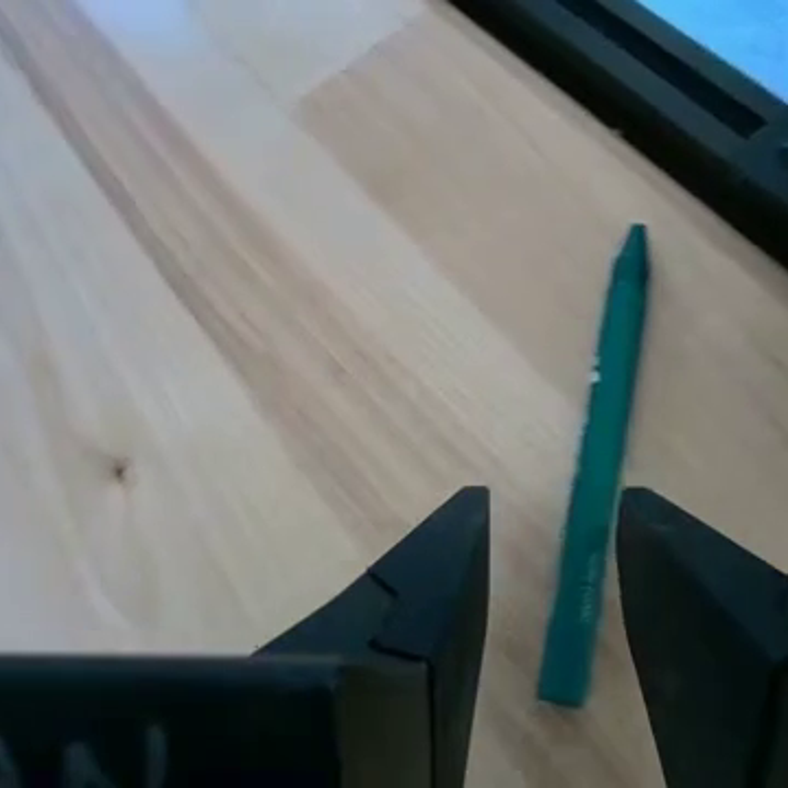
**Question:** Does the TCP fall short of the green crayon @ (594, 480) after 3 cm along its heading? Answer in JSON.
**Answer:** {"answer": false}

